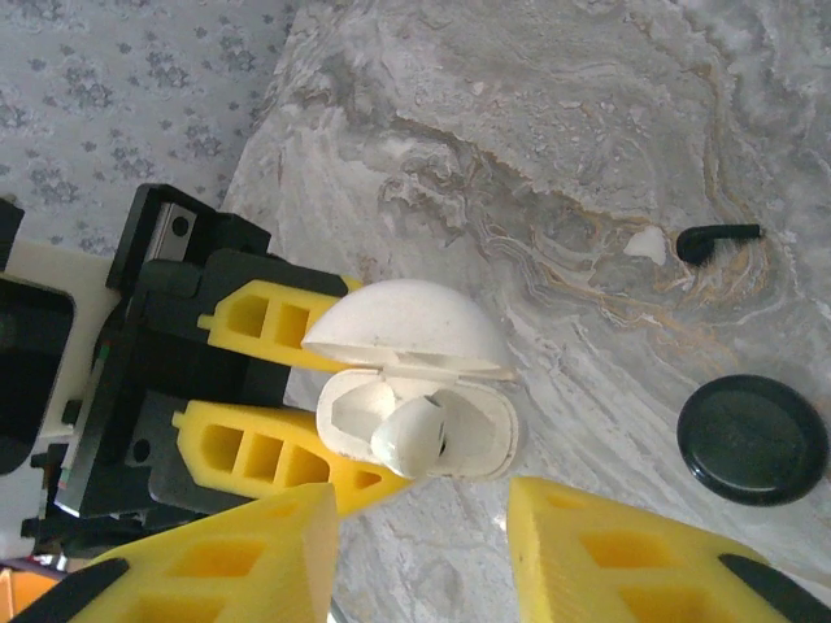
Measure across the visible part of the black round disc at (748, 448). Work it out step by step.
Real span ≈ 4.9 cm
Edges: (726, 499), (778, 382)
Span in pixels = √((778 − 726)² + (499 − 382)²) = 128 px
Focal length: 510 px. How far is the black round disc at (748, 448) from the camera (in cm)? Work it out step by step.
Depth = focal length × real span ÷ span in pixels = 510 × 4.9 ÷ 128 = 19.5 cm
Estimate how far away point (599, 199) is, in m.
0.273
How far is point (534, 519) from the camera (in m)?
0.074
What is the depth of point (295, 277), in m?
0.129
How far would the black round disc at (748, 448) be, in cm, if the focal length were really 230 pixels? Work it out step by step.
Depth = focal length × real span ÷ span in pixels = 230 × 4.9 ÷ 128 = 8.8 cm
